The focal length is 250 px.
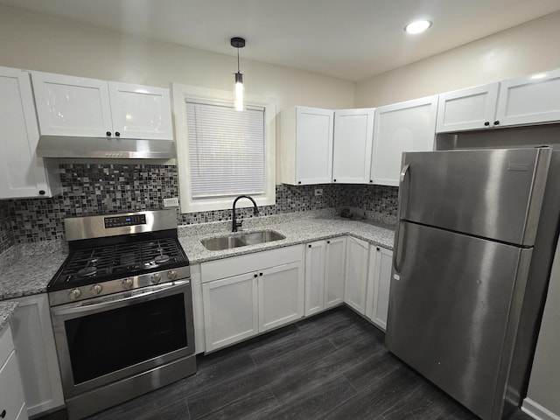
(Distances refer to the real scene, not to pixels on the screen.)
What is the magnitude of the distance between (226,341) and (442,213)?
75.0 inches

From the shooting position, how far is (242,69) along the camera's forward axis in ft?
8.12

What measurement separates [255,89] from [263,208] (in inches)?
48.6

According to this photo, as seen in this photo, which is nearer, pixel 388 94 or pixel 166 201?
pixel 166 201

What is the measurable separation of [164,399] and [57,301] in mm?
966

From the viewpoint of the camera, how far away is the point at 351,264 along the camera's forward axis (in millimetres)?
2602

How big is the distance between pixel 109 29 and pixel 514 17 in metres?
2.92

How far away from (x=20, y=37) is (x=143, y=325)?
2.14m

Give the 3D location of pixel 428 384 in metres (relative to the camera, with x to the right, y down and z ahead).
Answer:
(1.10, 1.29, 1.87)

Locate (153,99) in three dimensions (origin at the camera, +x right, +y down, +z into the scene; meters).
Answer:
(-0.93, -0.81, 1.86)

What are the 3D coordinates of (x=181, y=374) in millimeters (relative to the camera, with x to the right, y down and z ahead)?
(-741, 1235, 1904)

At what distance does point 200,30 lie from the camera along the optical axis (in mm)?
1923

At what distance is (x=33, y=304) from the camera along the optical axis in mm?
1441

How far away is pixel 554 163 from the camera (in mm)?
1349

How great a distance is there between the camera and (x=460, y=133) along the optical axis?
2.16 meters

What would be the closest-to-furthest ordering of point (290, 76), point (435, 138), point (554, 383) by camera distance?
1. point (554, 383)
2. point (435, 138)
3. point (290, 76)

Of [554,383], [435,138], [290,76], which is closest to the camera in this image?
[554,383]

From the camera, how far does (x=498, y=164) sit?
4.52 ft

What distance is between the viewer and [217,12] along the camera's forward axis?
1691 millimetres

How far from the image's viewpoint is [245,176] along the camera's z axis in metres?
2.70

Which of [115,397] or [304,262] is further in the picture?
[304,262]

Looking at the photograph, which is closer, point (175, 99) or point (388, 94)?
point (175, 99)

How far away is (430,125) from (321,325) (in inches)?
82.6
